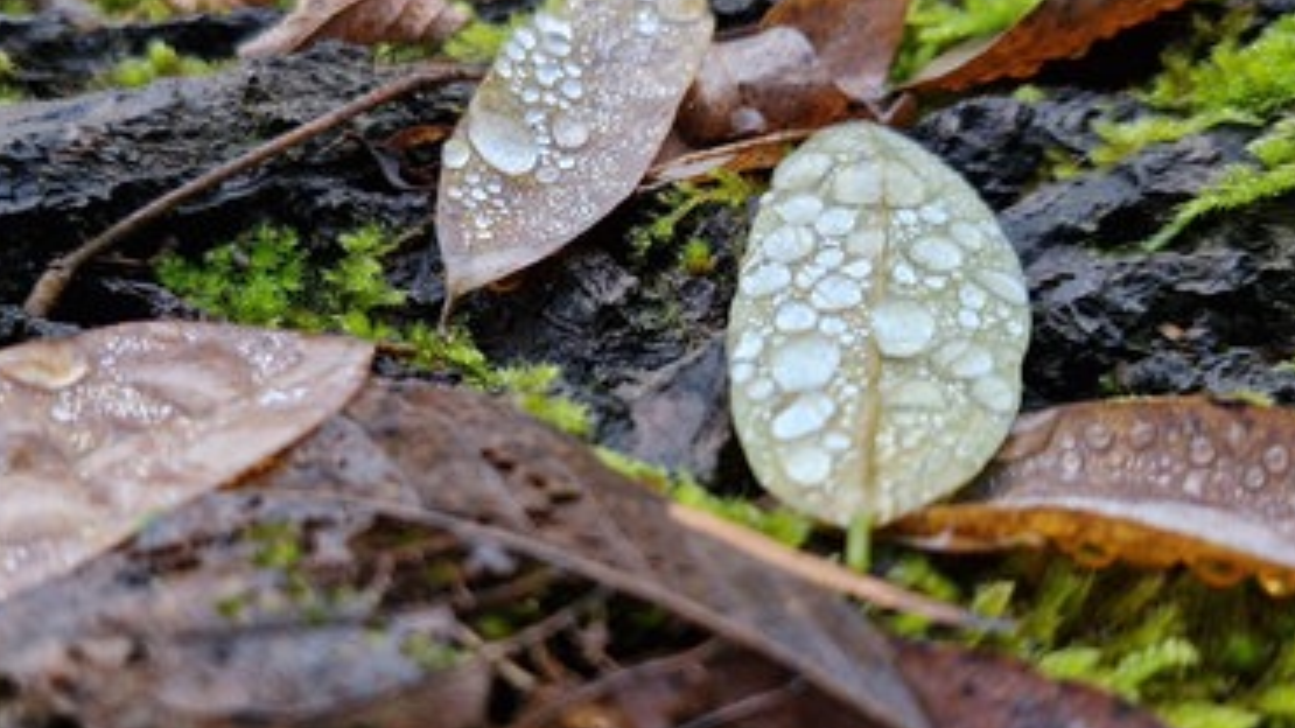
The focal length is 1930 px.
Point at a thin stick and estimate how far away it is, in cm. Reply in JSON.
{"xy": [225, 173], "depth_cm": 16.9}
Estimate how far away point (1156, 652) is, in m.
0.129
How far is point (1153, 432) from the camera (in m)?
0.140
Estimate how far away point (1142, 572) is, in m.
0.136
